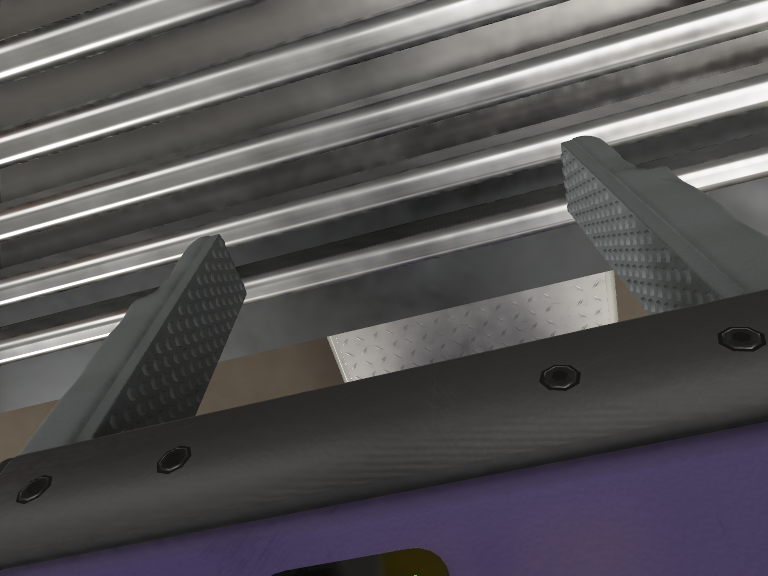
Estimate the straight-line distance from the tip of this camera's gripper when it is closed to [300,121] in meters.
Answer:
0.071

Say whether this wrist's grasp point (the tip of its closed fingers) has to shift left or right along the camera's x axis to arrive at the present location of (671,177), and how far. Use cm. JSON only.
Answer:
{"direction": "right", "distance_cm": 6.3}

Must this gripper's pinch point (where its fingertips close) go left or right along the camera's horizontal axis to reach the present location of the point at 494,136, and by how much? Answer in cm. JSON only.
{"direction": "right", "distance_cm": 4.3}

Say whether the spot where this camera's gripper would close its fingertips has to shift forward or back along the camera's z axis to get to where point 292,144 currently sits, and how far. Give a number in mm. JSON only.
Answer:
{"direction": "forward", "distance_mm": 39}

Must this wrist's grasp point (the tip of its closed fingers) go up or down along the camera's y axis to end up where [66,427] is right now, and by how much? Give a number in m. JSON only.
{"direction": "down", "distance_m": 0.048}

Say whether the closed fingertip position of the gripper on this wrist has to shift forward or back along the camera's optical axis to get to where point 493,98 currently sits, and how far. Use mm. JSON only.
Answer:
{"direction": "forward", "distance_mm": 31}

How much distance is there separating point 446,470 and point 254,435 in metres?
0.027

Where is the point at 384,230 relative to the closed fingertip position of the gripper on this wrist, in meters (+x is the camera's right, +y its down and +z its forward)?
(-0.003, -0.005, 0.074)

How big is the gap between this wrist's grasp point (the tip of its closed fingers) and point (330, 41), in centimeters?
7.5

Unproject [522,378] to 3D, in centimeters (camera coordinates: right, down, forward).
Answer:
(1.7, 1.1, 6.9)

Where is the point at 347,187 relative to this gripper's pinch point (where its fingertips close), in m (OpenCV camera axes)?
(-0.018, -0.020, 0.050)

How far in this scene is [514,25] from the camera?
0.778 ft

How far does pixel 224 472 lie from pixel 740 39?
0.895ft

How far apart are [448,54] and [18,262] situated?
0.237 m

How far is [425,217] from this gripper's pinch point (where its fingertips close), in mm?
97

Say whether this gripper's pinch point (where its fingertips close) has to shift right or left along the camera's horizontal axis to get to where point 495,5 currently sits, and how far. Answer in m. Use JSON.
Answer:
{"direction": "right", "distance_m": 0.036}

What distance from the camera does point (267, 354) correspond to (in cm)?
127.4

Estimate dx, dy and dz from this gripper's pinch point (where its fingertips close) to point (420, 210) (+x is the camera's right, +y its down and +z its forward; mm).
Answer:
(15, -17, 93)

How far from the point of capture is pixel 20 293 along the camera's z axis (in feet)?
0.840

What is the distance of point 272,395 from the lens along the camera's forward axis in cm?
133.2
